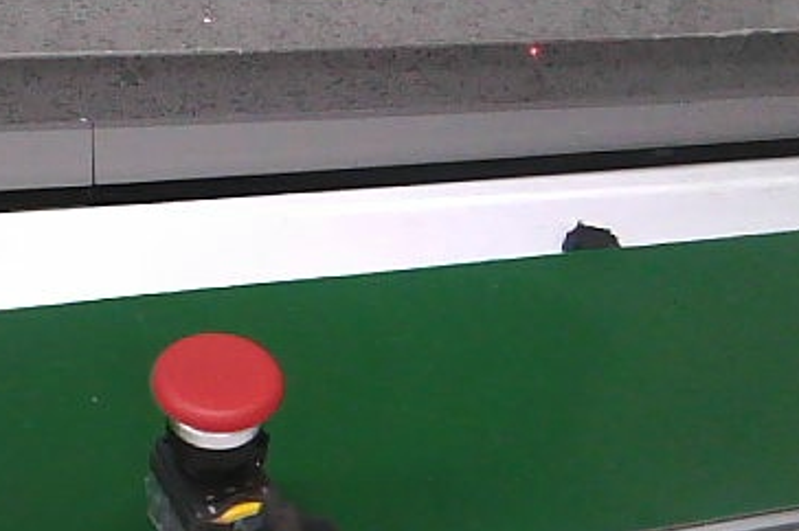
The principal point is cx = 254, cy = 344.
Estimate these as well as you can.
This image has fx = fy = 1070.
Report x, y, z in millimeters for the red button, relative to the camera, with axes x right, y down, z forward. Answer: (-11, 11, 307)
